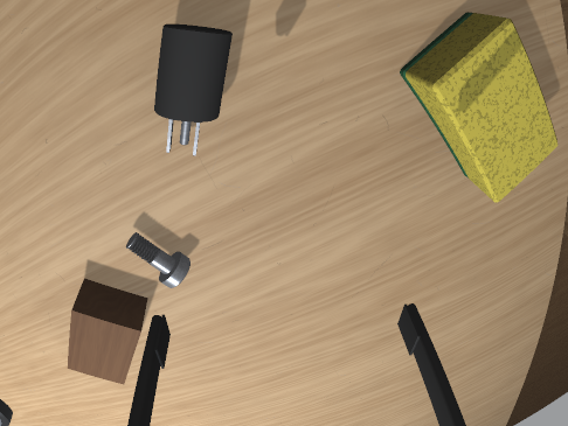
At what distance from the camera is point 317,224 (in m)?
0.225

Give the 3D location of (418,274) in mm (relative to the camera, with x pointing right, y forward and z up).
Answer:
(106, 266, -48)

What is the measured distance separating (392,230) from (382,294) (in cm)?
6.3

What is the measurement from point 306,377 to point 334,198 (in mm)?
199

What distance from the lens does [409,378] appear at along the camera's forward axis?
362 mm

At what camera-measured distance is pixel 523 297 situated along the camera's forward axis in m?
0.318

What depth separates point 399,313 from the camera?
0.289 meters

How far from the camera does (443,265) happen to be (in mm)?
266

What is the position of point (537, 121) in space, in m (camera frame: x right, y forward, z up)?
(0.143, 0.163, 0.050)

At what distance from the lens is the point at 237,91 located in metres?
0.174

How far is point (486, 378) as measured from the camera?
416 millimetres

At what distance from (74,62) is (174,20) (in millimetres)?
57

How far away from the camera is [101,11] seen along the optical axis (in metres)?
0.139

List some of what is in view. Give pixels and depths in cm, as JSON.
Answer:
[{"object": "bolt", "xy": [160, 260], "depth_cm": 20.4}, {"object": "block", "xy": [104, 330], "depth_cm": 21.0}, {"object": "charger", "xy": [191, 77], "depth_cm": 13.8}, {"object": "sponge", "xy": [484, 100], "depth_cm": 15.3}]
